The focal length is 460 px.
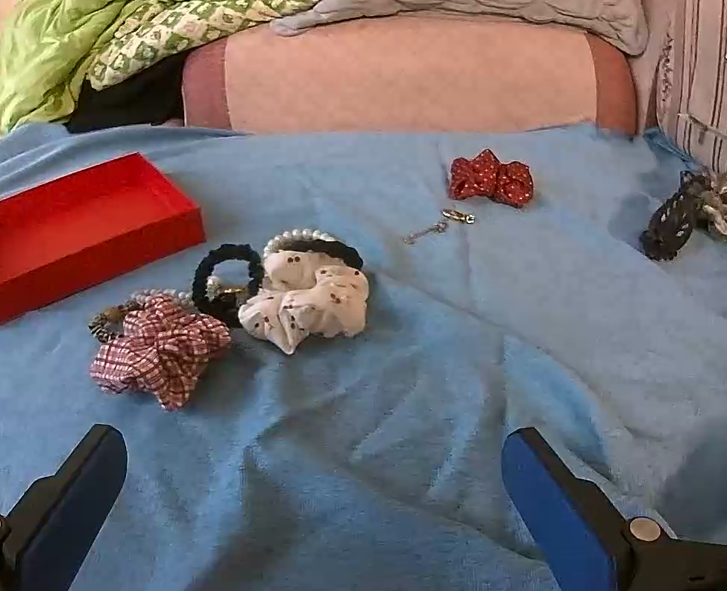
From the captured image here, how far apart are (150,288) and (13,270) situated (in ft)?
0.597

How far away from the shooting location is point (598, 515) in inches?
2.84

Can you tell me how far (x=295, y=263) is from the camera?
300 millimetres

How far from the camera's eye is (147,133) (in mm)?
665

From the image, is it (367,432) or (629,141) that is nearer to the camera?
(367,432)

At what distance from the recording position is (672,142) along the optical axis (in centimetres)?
61.9

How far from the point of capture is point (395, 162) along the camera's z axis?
0.551 m

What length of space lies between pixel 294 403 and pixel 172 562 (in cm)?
10.8

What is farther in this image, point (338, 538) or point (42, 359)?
point (42, 359)

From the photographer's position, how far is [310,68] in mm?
673

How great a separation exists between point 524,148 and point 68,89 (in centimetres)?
83.2

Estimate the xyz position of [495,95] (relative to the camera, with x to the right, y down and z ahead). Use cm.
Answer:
(22.3, -32.6, 68.1)

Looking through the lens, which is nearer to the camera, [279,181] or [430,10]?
[279,181]

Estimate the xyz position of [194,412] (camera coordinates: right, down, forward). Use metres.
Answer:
(-0.095, 0.067, 0.243)

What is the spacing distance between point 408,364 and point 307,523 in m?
0.118

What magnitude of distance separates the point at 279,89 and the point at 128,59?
29.6cm

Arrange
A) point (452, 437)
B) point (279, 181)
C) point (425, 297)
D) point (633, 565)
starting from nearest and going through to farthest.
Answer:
point (633, 565) → point (452, 437) → point (425, 297) → point (279, 181)

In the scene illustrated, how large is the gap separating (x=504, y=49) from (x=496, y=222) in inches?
16.70

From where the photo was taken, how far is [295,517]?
18.9cm

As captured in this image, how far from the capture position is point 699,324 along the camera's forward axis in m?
0.292

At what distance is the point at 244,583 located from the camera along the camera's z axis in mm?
164

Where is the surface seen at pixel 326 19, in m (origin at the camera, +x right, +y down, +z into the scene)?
(-0.050, -0.450, 0.650)

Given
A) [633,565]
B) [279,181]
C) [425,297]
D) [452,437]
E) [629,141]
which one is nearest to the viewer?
[633,565]
